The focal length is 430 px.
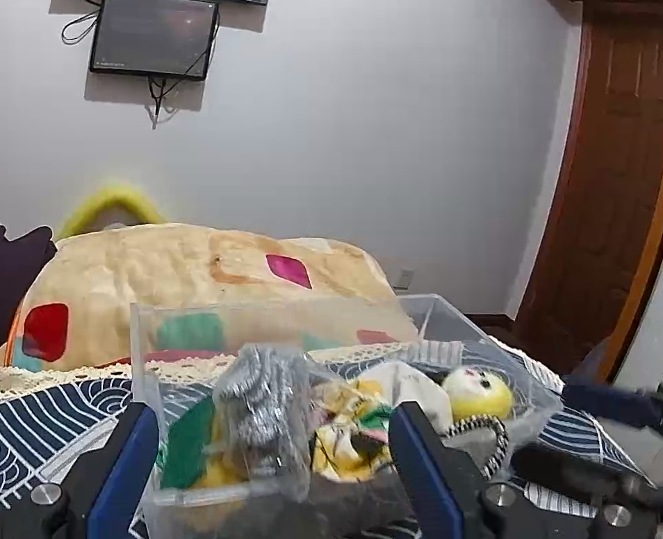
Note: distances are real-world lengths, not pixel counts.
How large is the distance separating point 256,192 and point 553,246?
5.582 feet

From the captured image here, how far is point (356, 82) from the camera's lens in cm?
160.4

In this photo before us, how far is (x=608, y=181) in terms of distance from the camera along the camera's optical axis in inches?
74.71

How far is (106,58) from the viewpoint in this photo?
1127 millimetres

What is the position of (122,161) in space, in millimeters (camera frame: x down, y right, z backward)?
(-394, -723, -1348)

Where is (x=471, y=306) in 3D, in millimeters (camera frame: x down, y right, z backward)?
(201, 815, -2380)

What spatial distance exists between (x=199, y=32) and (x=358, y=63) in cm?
64.8

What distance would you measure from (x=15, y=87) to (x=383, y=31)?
141.4 centimetres

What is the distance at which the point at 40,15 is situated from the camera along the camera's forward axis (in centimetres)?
101.5

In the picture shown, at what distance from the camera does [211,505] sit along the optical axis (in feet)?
0.494

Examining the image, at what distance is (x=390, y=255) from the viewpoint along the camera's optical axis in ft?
6.543

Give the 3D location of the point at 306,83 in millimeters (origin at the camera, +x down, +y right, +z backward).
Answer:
(-709, -77, -1525)

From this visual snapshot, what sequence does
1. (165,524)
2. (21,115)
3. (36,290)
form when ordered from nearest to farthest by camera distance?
(165,524), (36,290), (21,115)

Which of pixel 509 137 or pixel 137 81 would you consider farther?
pixel 509 137

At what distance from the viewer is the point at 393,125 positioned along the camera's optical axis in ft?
5.719

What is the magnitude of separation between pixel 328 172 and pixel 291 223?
255 millimetres

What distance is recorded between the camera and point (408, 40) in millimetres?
1626

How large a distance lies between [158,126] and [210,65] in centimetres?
28.8

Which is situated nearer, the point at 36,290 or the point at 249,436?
the point at 249,436

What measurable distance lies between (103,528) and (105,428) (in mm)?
223

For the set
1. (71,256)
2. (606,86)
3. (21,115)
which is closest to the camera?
(71,256)

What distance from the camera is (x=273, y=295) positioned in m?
0.704

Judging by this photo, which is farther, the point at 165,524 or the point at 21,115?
the point at 21,115
